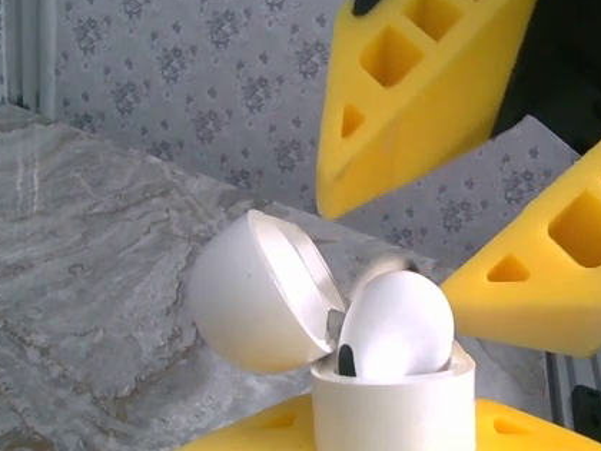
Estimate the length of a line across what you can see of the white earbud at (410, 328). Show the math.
Real size ≈ 1.4 cm
Endpoints: (344, 319), (453, 334)
Size in pixels = √((453 - 344)² + (334 - 319)²) = 110 px
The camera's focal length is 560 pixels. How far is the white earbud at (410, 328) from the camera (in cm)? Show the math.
Depth = focal length × real size / size in pixels = 560 × 1.4 / 110 = 7.1 cm
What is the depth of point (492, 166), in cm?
70.2
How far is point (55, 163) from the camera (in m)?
0.62
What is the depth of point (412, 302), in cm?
7.0
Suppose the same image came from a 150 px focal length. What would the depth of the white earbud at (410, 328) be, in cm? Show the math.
Depth = focal length × real size / size in pixels = 150 × 1.4 / 110 = 1.9 cm
